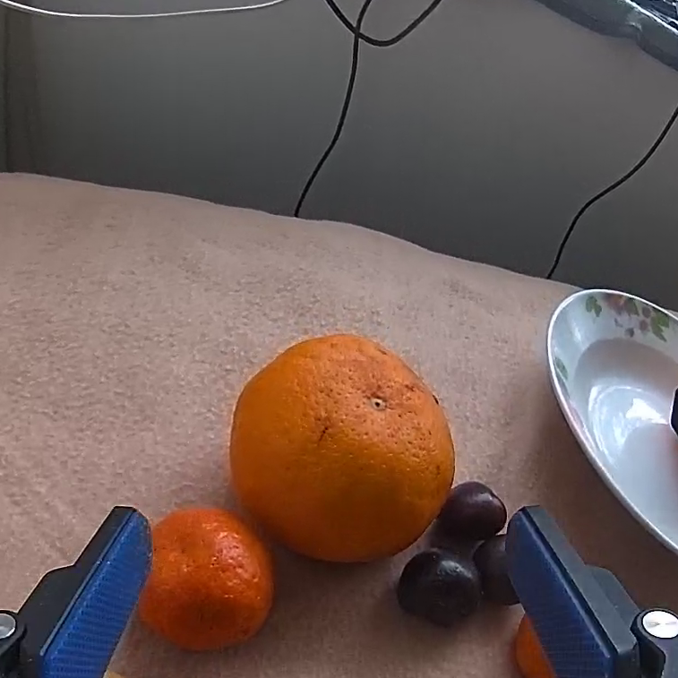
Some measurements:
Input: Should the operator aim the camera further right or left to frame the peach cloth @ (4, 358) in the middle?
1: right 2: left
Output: 2: left
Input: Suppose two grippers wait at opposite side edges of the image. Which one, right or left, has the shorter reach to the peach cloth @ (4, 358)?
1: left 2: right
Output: 1: left
